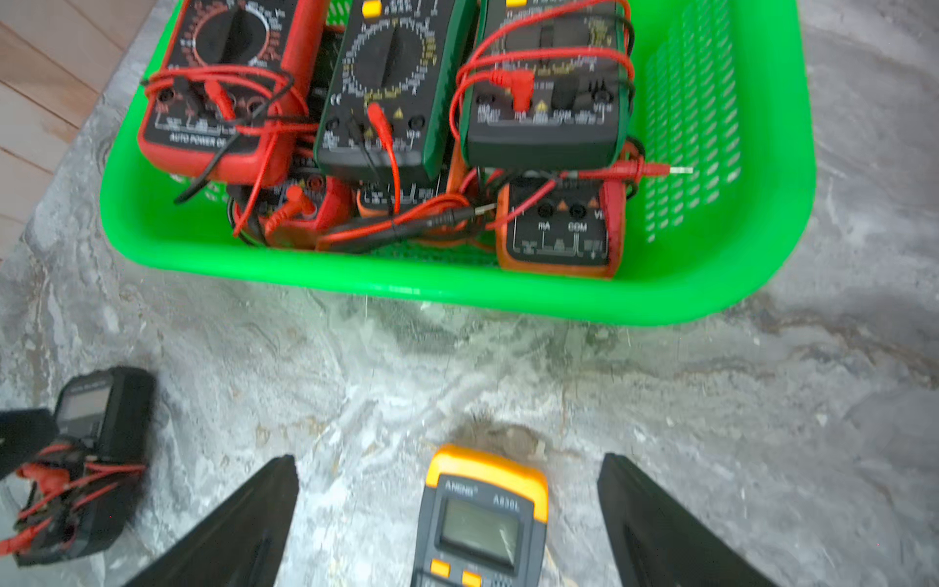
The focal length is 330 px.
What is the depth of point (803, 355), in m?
0.194
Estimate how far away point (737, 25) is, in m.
0.159
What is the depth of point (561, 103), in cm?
15.8
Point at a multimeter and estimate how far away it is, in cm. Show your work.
Position in the image: (484, 502)
Endpoints: (419, 514), (546, 529)
Span in the image = √((546 − 419)² + (529 − 514)²) = 128 px
True span ≈ 6.9 cm
Depth = focal length × true span / span in the image = 330 × 6.9 / 128 = 17.8 cm
